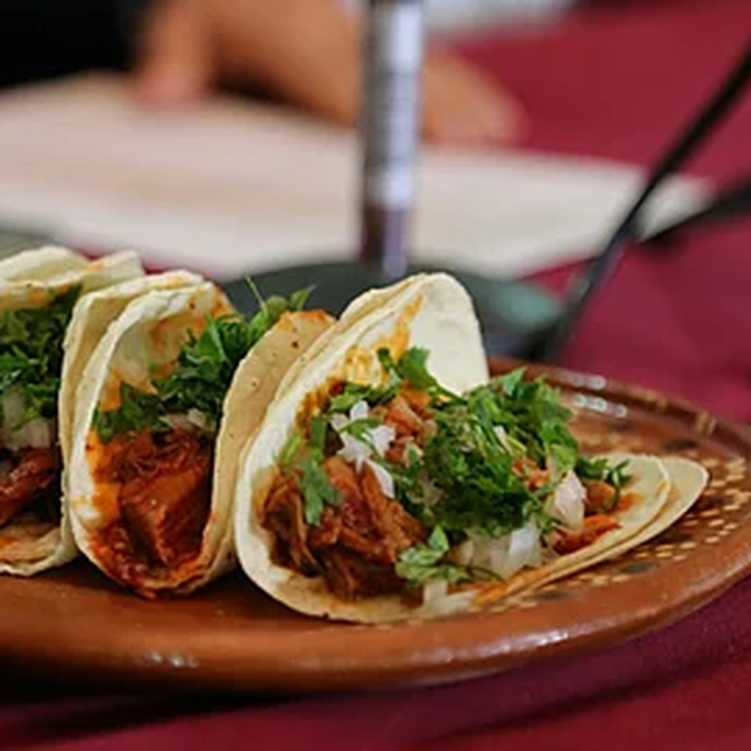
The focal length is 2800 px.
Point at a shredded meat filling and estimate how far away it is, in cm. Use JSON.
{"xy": [351, 518], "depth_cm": 67.2}
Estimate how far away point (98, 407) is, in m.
0.707
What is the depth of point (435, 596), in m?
0.657
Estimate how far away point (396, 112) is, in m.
1.014
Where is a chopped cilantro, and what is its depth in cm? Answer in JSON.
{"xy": [457, 460], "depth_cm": 68.0}
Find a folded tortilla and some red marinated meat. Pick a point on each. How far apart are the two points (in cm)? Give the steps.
Folded tortilla: pixel (385, 443), depth ≈ 68.9 cm
Red marinated meat: pixel (159, 502), depth ≈ 69.0 cm
Offset in the image plane ≈ 5.7 cm
Depth offset = 69.0 - 68.9 = 0.1 cm
Distance = √(offset in the image plane² + depth offset²) = √(5.7² + 0.1²) = 5.7 cm
